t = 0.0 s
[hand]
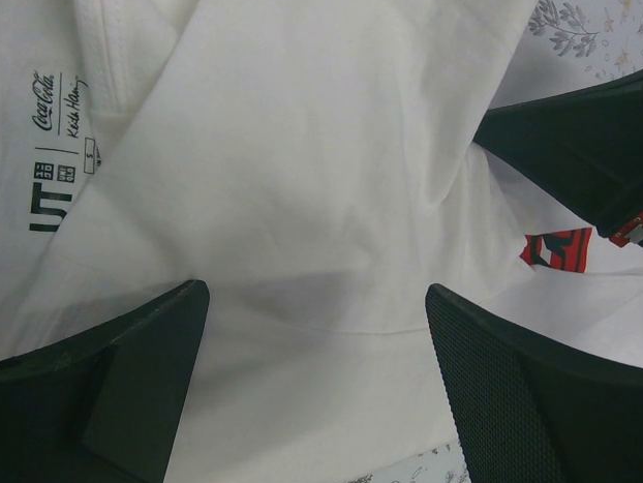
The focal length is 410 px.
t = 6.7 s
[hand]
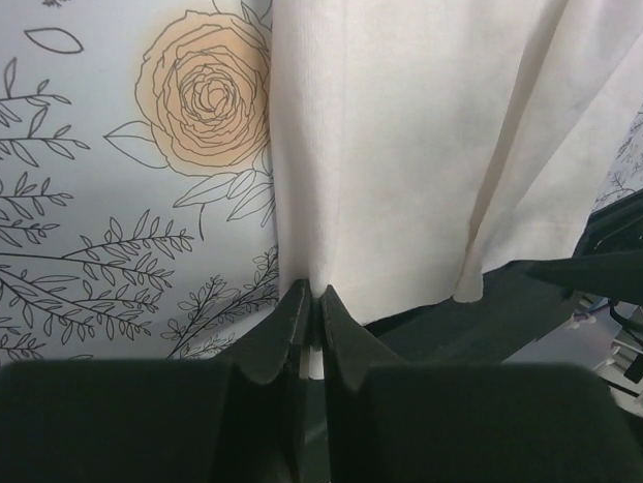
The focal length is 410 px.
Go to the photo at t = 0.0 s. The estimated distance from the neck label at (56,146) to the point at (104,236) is thirty millimetres.
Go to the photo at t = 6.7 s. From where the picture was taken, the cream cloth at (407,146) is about one hundred fifty millimetres away.
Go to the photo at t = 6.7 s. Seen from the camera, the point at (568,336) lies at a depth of four hundred fifty-eight millimetres.
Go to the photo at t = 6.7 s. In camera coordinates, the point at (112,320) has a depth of one hundred sixteen millimetres.
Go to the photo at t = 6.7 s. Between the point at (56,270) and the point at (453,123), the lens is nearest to the point at (56,270).
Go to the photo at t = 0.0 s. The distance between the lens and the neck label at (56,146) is one hundred nineteen millimetres.
